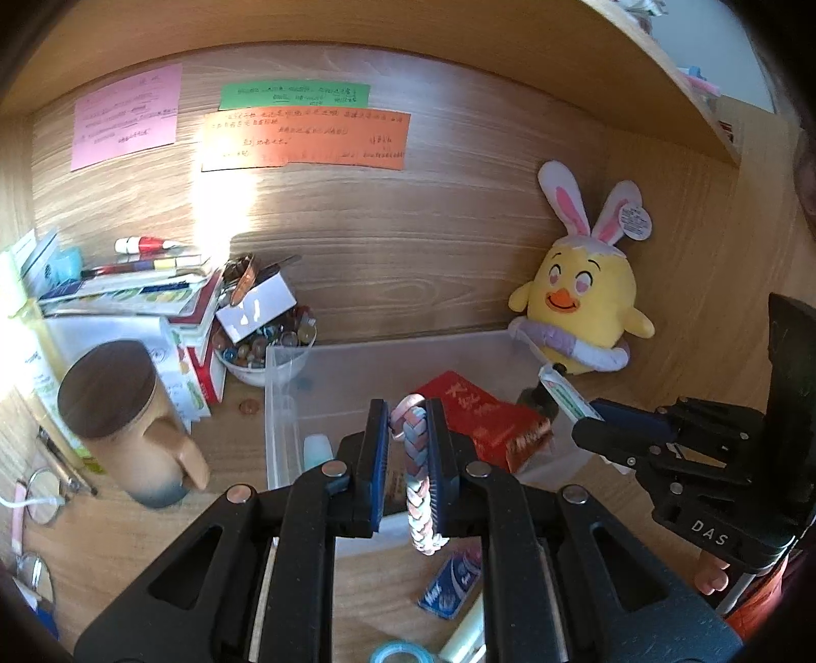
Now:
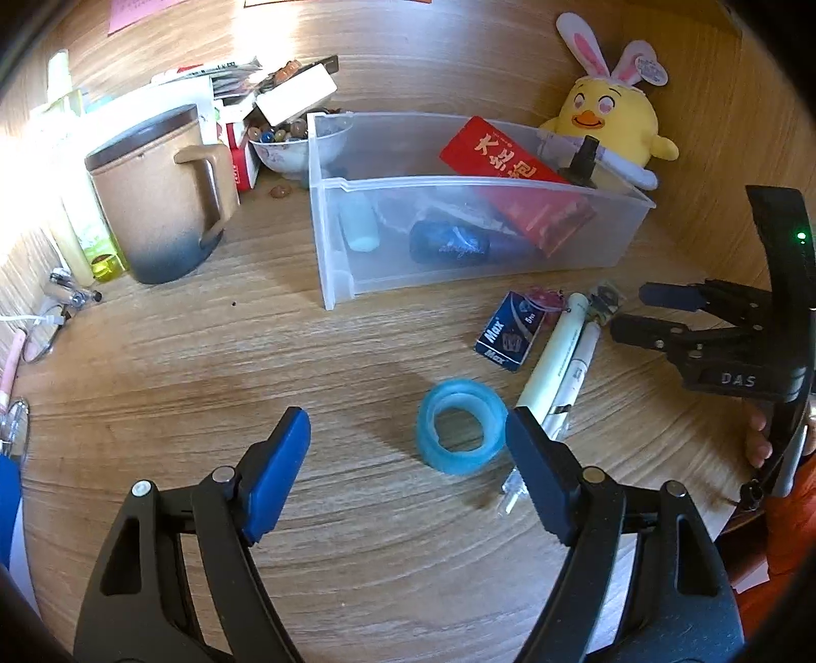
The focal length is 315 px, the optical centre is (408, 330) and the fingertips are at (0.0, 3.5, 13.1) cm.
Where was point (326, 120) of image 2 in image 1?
[286, 354]
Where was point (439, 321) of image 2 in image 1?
[390, 581]
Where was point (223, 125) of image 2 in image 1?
[184, 349]
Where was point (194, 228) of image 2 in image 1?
[173, 477]
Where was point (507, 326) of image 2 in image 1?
[445, 588]
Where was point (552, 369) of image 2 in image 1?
[468, 636]
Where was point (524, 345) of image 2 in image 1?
[456, 602]
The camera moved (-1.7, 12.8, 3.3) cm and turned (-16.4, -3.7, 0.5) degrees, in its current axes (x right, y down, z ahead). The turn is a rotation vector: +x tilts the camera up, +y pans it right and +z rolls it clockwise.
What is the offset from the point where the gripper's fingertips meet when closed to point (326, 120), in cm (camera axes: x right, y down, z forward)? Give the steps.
In image 1: (286, 354)
Lens distortion: too large to triangulate
Depth by eye: about 21.8 cm
Right of the camera: about -7.0 cm
Down from the camera: about -18.0 cm
Offset = (right, down, depth) - fingertips = (-7.0, -18.0, 21.8) - (0.0, 3.5, 13.1) = (-7.0, -21.5, 8.7) cm
If I closed now, would that point be between the fingertips? no
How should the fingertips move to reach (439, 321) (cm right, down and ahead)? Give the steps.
In image 1: (390, 581)
Lens distortion: too large to triangulate
Depth by eye: about 17.9 cm
Right of the camera = (x - centre x) * depth / focal length = (439 - 408) * 17.9 / 315 = 1.8 cm
Down from the camera = (y - centre y) * depth / focal length = (321 - 330) * 17.9 / 315 = -0.5 cm
Offset = (right, down, depth) - fingertips = (1.8, -0.5, 17.9) - (0.0, 3.5, 13.1) = (1.8, -4.0, 4.8) cm
If I closed now, would that point be between the fingertips? no
